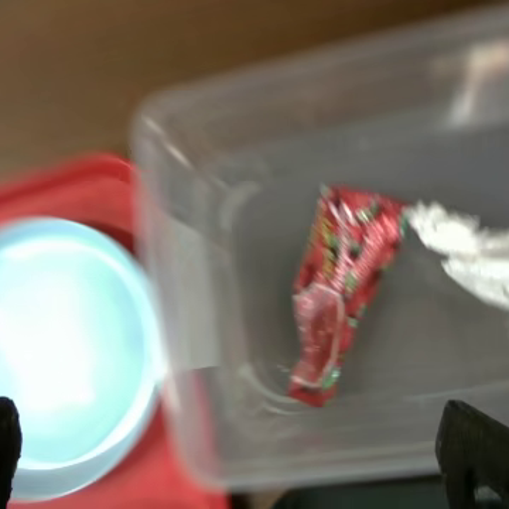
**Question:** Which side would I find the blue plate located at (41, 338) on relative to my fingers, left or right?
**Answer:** left

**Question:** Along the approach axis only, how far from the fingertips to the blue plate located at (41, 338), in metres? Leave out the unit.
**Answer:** 0.181

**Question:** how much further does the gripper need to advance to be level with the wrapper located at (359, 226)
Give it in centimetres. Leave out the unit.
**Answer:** 17.9

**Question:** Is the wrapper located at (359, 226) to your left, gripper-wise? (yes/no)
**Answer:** No

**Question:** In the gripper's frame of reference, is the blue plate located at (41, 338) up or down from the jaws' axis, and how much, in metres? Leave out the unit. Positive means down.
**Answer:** 0.108

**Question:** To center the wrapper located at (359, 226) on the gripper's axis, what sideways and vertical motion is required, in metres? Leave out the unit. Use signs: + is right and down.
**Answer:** (0.076, 0.026)

